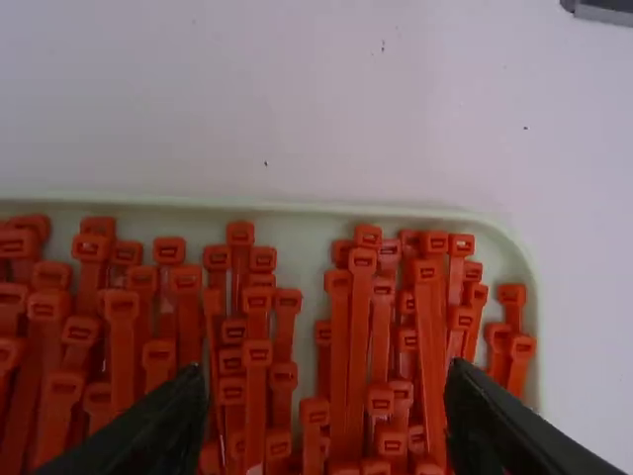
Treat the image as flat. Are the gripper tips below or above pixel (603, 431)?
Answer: Above
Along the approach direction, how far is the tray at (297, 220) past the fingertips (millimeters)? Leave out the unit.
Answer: 59
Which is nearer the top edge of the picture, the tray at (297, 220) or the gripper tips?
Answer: The tray at (297, 220)
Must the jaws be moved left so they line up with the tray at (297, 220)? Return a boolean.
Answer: True
